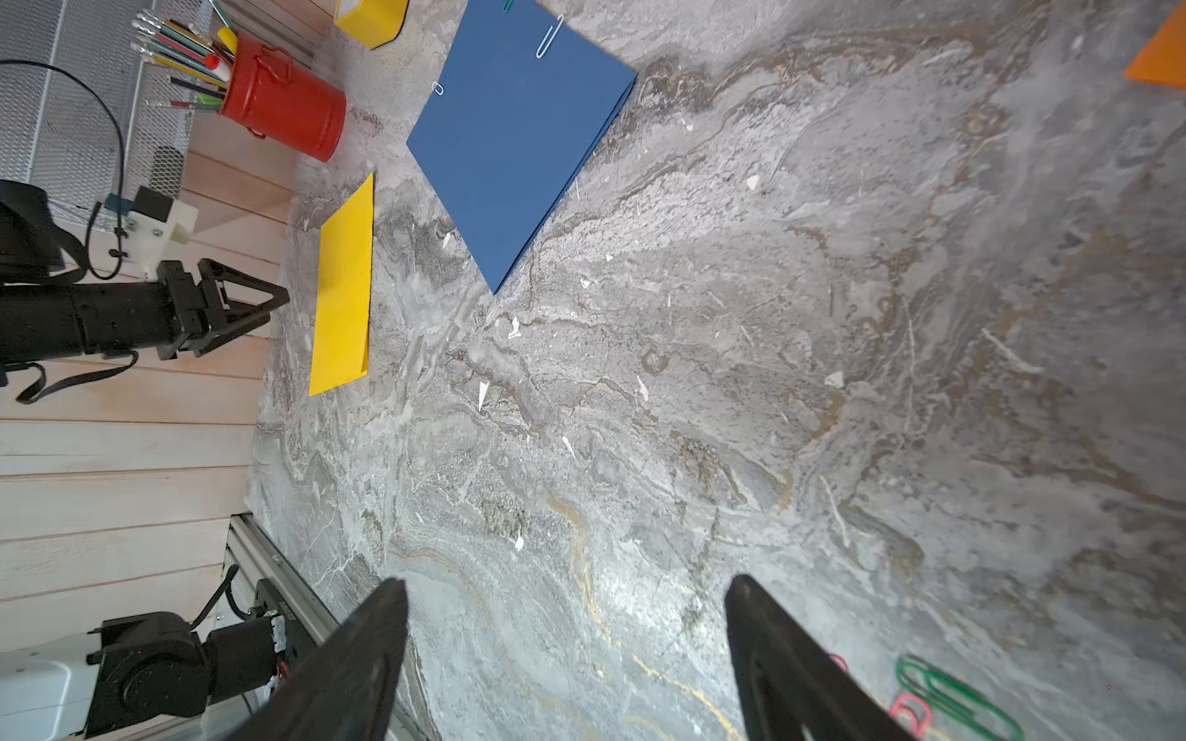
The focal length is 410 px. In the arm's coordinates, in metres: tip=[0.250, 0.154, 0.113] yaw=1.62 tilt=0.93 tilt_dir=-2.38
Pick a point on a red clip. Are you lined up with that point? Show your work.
Red clip: at (915, 710)
Spot straight below the gripper: (736, 534)
Offset right in the image ≈ 0.053 m
Offset up in the image ≈ -0.044 m
Image right, in the arm's axes = (cos(yaw), sin(yaw)) = (cos(1.62), sin(1.62)) = (-0.049, 0.999)
Image up, in the arm's axes = (-sin(yaw), cos(yaw)) = (-0.999, -0.049)
Move = offset right * image right + offset up * image up = 0.053 * (-0.049, 0.999) + (-0.044) * (-0.999, -0.049) = (0.041, 0.055) m
Target = tip + move = (0.250, 0.154) + (0.041, 0.055) = (0.291, 0.209) m
Length of the move = sqrt(0.041^2 + 0.055^2) = 0.069 m
Lined up (within 0.02 m)? 0.069 >= 0.02, so no
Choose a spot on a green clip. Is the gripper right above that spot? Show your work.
Green clip: at (955, 697)
Spot straight below the gripper: (736, 534)
Offset right in the image ≈ 0.063 m
Offset up in the image ≈ -0.037 m
Image right, in the arm's axes = (cos(yaw), sin(yaw)) = (cos(1.62), sin(1.62)) = (-0.049, 0.999)
Image up, in the arm's axes = (-sin(yaw), cos(yaw)) = (-0.999, -0.049)
Move = offset right * image right + offset up * image up = 0.063 * (-0.049, 0.999) + (-0.037) * (-0.999, -0.049) = (0.034, 0.065) m
Target = tip + move = (0.250, 0.154) + (0.034, 0.065) = (0.284, 0.219) m
Length of the move = sqrt(0.034^2 + 0.065^2) = 0.073 m
Lined up (within 0.02 m)? 0.073 >= 0.02, so no
